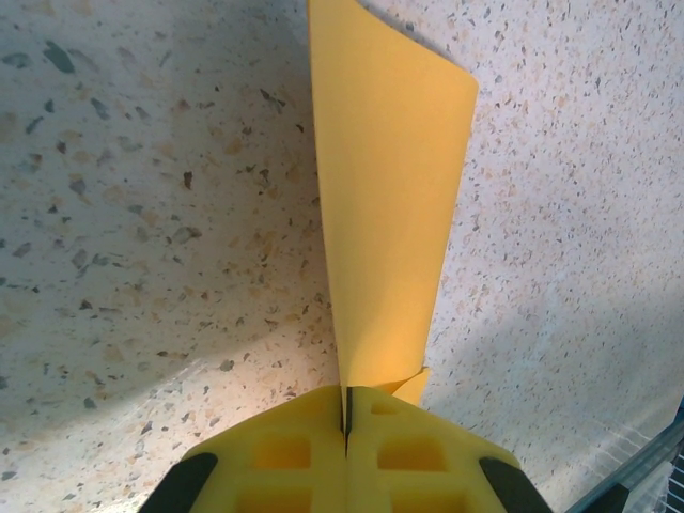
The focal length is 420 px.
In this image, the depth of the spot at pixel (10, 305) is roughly 0.08m.
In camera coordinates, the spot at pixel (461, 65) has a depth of 0.12m.
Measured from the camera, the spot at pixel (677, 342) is 0.38m away.
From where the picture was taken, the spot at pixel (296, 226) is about 0.11m away.
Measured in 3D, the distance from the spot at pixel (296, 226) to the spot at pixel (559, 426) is 0.25m.
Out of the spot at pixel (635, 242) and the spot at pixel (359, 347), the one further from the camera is the spot at pixel (635, 242).
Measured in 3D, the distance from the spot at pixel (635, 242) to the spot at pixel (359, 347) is 0.22m.
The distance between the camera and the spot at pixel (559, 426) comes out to 0.26m.
